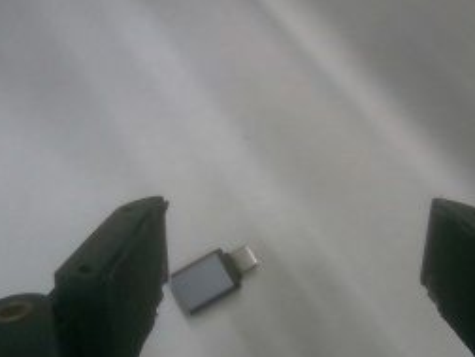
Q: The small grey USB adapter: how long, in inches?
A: ~1 inch.
